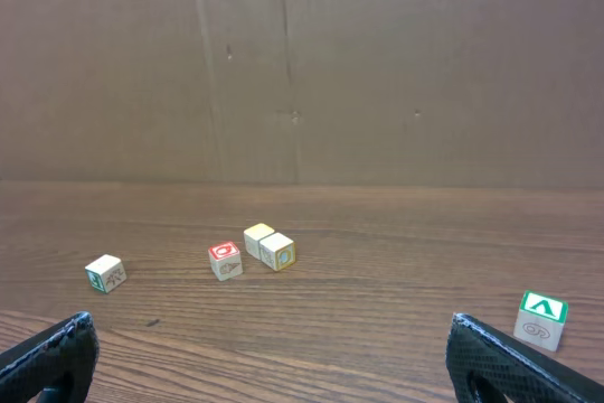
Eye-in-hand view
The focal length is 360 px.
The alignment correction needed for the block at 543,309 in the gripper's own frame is 0.221 metres right and 0.132 metres down.
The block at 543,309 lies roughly 0.303 metres from the fingertips.
